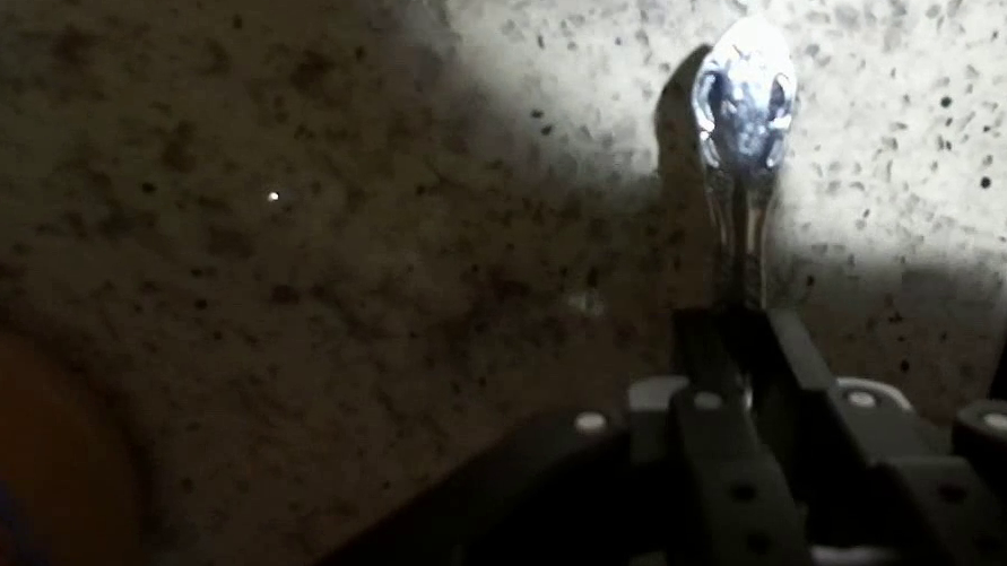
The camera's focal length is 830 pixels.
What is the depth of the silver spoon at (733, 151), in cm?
17.3
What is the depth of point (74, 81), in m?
0.164
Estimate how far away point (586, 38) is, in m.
0.169
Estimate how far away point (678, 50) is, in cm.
17.2
